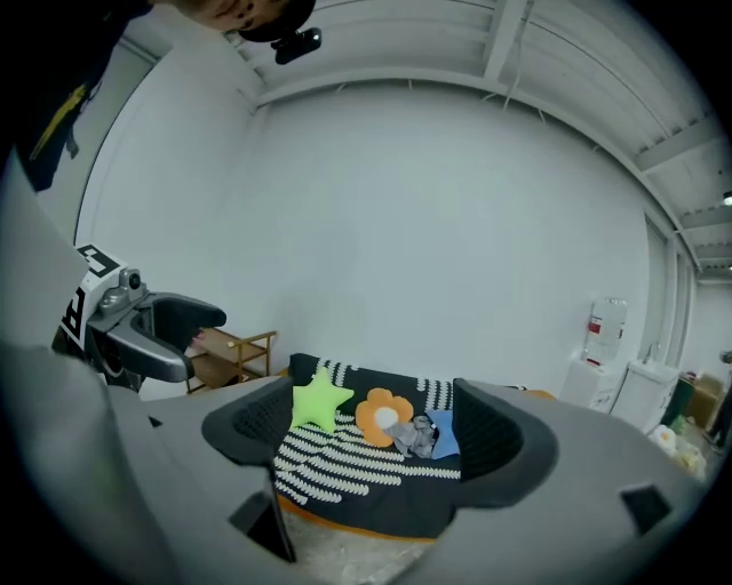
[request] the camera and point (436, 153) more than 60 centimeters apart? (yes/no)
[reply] Yes.
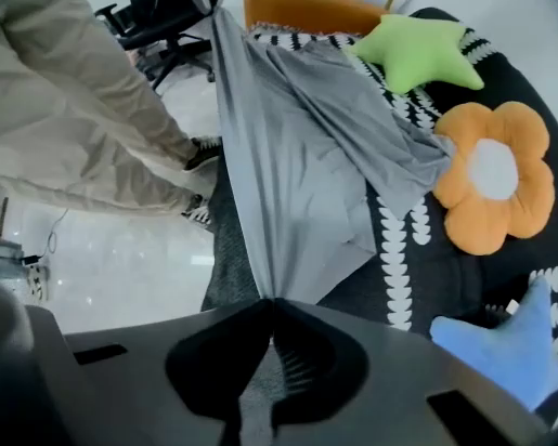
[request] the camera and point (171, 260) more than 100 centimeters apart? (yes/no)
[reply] No.
